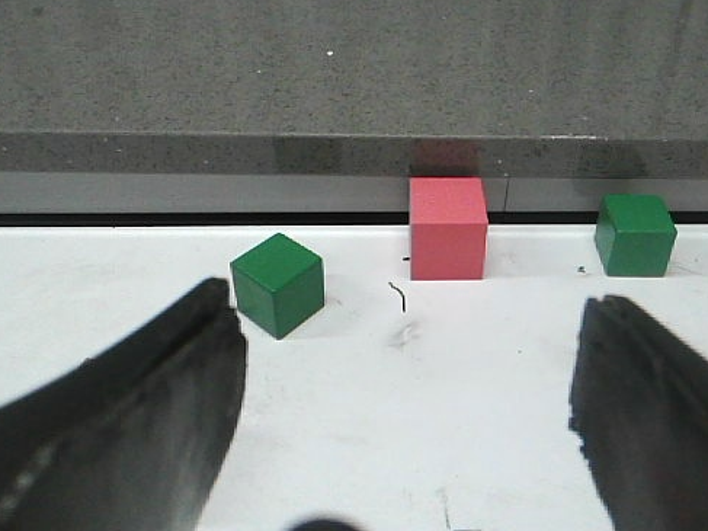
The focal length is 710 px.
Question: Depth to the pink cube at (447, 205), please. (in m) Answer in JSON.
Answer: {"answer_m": 0.558}

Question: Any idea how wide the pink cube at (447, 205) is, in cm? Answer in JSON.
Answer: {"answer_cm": 5.8}

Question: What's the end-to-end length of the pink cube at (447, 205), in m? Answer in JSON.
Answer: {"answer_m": 0.081}

